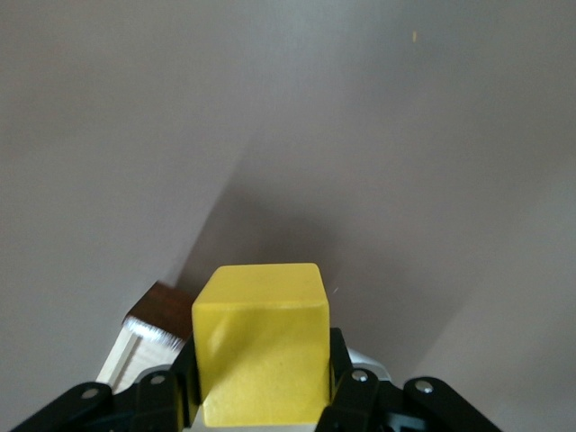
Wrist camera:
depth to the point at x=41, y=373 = 48cm
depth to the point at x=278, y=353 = 12cm
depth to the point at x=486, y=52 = 38cm
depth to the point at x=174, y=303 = 33cm
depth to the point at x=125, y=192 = 42cm
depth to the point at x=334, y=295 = 46cm
